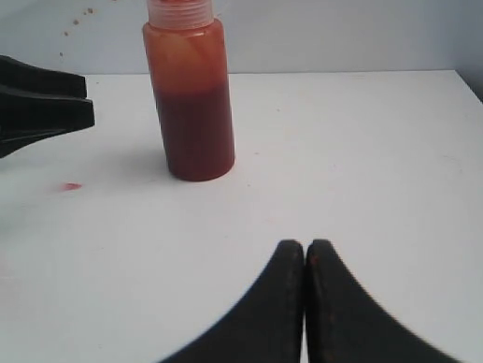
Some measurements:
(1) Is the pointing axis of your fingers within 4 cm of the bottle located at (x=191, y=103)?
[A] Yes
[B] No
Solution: B
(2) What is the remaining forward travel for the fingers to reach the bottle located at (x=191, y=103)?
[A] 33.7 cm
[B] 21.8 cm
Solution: A
